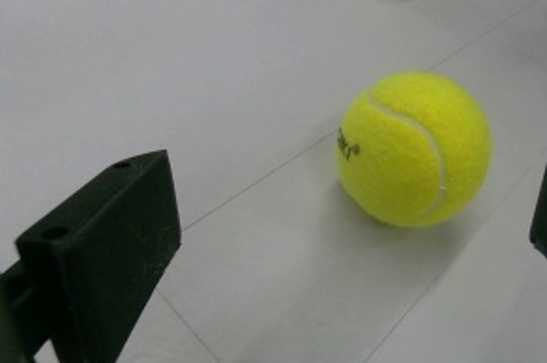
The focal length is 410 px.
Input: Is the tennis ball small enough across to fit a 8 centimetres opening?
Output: Yes.
